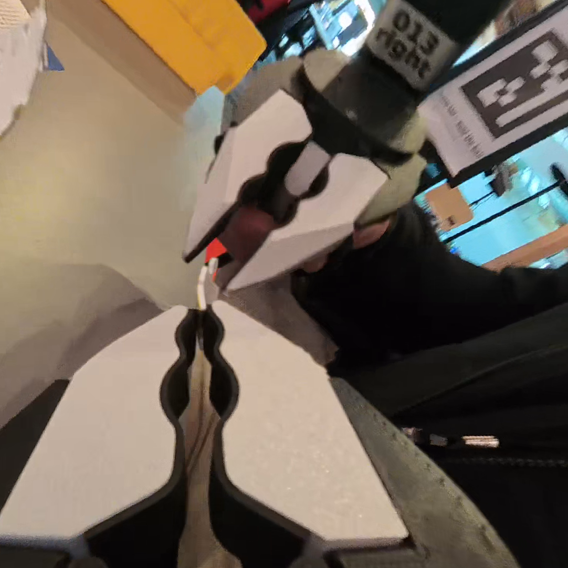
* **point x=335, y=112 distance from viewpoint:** 0.224 m.
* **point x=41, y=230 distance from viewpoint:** 0.225 m.
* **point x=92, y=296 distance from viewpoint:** 0.234 m.
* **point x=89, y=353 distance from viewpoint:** 0.211 m.
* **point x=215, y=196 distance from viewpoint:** 0.169 m.
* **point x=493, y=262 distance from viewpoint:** 5.264 m.
